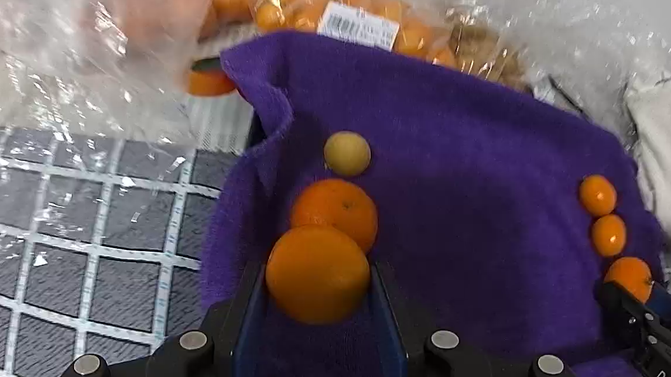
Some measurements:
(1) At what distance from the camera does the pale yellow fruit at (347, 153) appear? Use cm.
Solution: The depth is 19.3 centimeters.
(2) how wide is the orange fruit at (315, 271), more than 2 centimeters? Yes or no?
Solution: yes
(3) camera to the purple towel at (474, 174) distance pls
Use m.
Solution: It's 0.231 meters away.
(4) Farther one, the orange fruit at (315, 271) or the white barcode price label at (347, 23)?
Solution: Probably the white barcode price label.
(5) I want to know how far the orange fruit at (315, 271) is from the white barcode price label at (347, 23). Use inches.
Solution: Looks like 8.1 inches.
